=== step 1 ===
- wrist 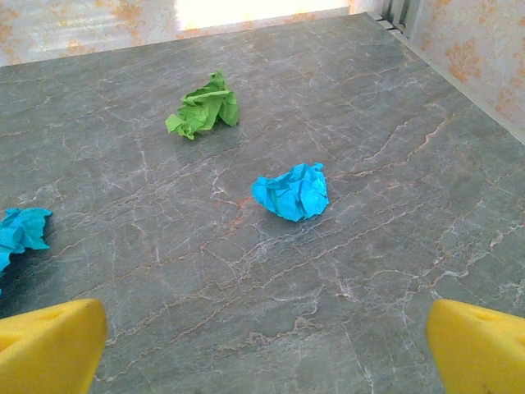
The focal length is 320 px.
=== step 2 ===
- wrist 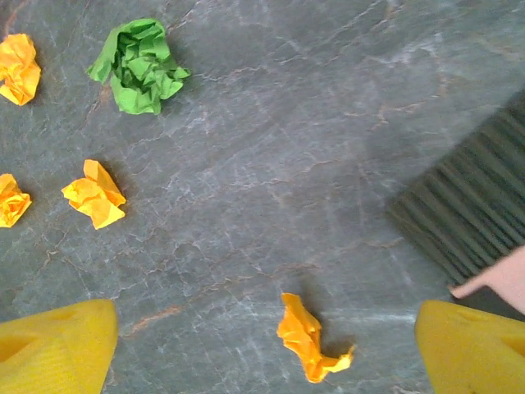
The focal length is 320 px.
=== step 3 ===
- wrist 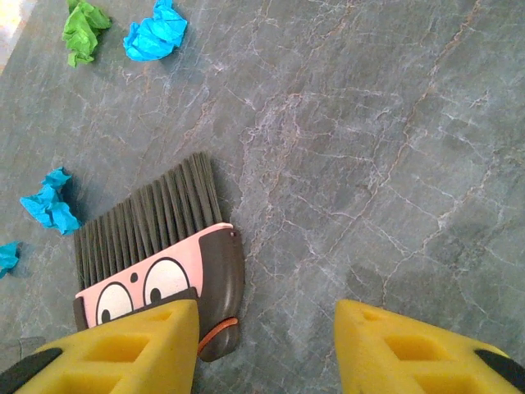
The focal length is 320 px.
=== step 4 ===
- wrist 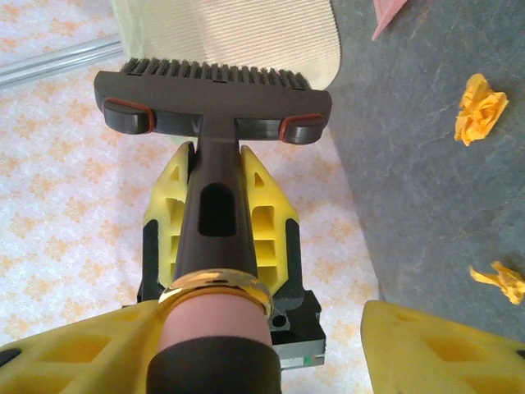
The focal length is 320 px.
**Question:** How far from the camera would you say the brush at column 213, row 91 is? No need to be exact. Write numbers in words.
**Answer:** Eighteen centimetres

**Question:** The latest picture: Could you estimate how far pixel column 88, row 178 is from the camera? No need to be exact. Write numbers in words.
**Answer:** Seventy-one centimetres

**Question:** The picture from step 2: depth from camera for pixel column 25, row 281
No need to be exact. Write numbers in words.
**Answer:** Twenty-nine centimetres

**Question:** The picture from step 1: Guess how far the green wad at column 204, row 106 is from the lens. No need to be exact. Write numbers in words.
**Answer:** Twenty-four centimetres

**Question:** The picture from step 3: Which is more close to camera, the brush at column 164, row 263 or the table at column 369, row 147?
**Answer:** The table

